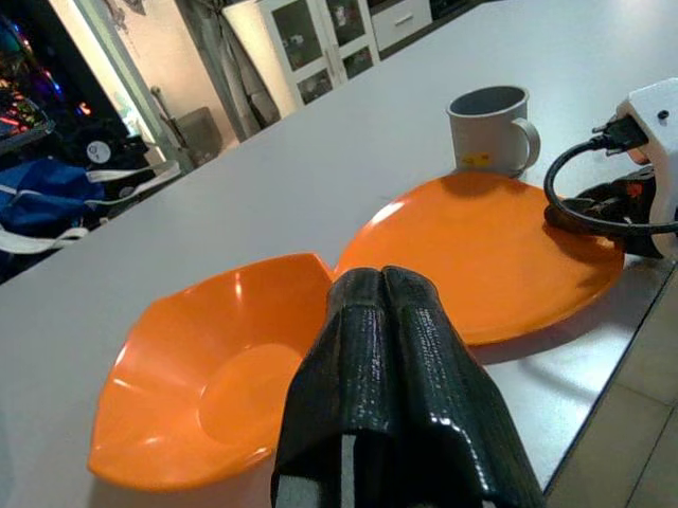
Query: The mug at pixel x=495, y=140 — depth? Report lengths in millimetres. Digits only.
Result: 439
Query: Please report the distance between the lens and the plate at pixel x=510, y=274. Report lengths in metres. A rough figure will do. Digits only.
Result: 0.35
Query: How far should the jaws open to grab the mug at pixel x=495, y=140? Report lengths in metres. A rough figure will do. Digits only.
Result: 0.08
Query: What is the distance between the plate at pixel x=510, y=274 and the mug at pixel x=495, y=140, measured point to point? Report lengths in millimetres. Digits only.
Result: 161
